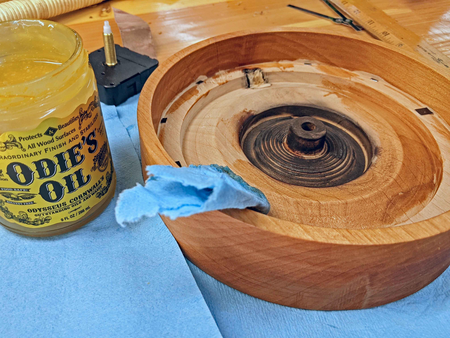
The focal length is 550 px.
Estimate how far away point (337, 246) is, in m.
0.287
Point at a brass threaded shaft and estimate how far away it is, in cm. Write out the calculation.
Location: (109, 49)
Endpoints: (107, 34), (111, 65)
Size in pixels = √((111 - 107)² + (65 - 34)²) = 31 px
Physical size ≈ 2.6 cm
Distance from the camera = focal length · physical size / size in pixels = 550 · 2.6 / 31 = 46.1 cm
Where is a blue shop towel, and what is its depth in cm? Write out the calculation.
Location: (187, 193)
Endpoints: (118, 199), (260, 190)
Size in pixels = √((260 - 118)² + (199 - 190)²) = 142 px
Physical size ≈ 7.1 cm
Distance from the camera = focal length · physical size / size in pixels = 550 · 7.1 / 142 = 27.5 cm
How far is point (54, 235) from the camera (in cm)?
35.1
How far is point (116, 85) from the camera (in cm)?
44.7
